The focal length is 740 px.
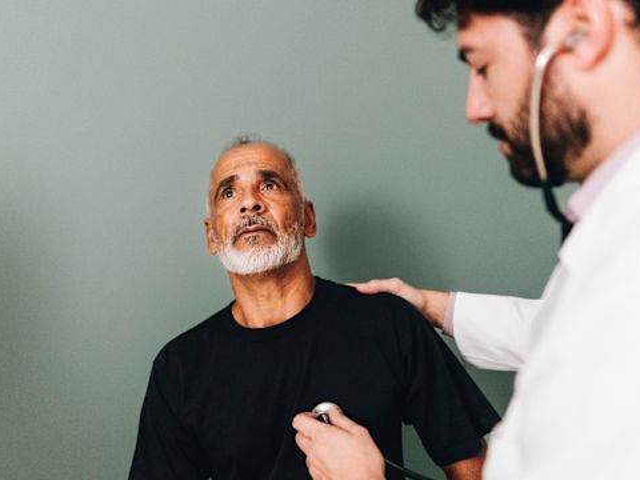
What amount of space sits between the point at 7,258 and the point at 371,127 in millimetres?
895

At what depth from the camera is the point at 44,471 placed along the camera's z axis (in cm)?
158

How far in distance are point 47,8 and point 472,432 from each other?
126 centimetres

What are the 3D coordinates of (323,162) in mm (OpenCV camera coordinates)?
(8, -189, 1794)

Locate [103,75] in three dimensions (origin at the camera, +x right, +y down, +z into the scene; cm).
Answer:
(-49, -37, 165)

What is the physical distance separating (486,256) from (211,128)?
30.1 inches

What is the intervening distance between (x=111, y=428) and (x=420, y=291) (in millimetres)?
747

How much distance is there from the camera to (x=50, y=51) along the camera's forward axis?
162 cm

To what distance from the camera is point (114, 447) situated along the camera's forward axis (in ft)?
5.36

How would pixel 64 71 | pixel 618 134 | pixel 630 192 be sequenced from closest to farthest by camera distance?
pixel 630 192, pixel 618 134, pixel 64 71

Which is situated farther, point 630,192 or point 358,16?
point 358,16

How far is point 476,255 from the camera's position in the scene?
74.9 inches

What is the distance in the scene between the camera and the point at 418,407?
4.51 feet

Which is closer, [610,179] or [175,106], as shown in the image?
[610,179]

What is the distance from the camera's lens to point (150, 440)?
1.42 meters

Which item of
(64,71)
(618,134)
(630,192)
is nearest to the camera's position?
(630,192)

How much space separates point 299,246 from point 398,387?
0.34 metres

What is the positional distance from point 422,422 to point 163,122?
0.88 meters

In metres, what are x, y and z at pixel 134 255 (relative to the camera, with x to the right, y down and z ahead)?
(-0.42, 0.03, 1.66)

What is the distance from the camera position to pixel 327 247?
1790 mm

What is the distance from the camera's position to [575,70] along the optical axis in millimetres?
737

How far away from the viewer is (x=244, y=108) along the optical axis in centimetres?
174

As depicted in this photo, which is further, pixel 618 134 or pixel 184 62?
pixel 184 62
